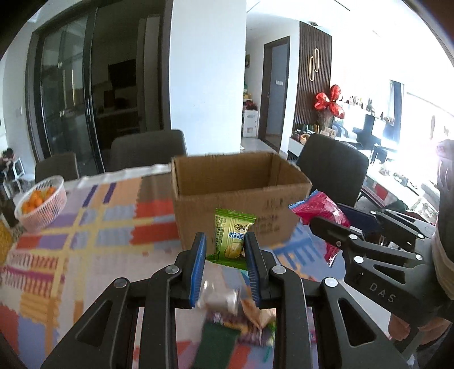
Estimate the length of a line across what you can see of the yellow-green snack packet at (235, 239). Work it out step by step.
True span ≈ 3.4 cm
Edge pixels: (235, 211), (235, 258)
Apparent span = 258 − 211 = 47 px
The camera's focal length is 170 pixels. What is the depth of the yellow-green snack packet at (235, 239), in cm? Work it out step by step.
Depth = focal length × true span / apparent span = 170 × 3.4 / 47 = 12.3 cm
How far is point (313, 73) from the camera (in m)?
1.850
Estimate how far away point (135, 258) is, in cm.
30.3
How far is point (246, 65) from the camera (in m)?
3.375
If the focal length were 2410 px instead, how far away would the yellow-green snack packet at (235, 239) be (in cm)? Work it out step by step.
Depth = focal length × true span / apparent span = 2410 × 3.4 / 47 = 174.3 cm
